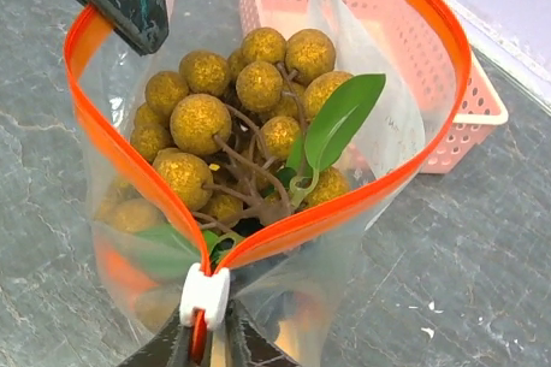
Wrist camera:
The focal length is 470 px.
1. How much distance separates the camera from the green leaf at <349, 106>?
Roughly 16.9 cm
